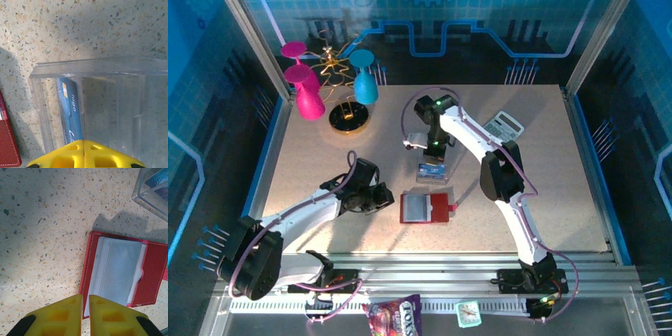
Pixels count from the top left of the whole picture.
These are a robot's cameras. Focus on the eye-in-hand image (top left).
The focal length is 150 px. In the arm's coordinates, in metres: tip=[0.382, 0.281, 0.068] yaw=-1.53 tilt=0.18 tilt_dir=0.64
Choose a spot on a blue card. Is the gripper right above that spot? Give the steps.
Blue card: pixel (71, 110)
Going straight down, the gripper lands at: (89, 111)
Gap right in the image ~ -0.013 m
Gap up in the image ~ 0.013 m
Image right, in the arm's axes = (cos(yaw), sin(yaw)) = (cos(-1.53), sin(-1.53)) = (0.041, -0.999)
Image up, in the arm's axes = (-sin(yaw), cos(yaw)) = (0.999, 0.041)
Move = gap right * image right + gap up * image up = -0.013 * (0.041, -0.999) + 0.013 * (0.999, 0.041) = (0.012, 0.014) m
Goal = tip + move = (0.382, 0.281) + (0.012, 0.014) = (0.394, 0.295) m
Length of the move = sqrt(0.012**2 + 0.014**2) = 0.018 m
Lined up (within 0.02 m)? 0.018 < 0.02, so yes
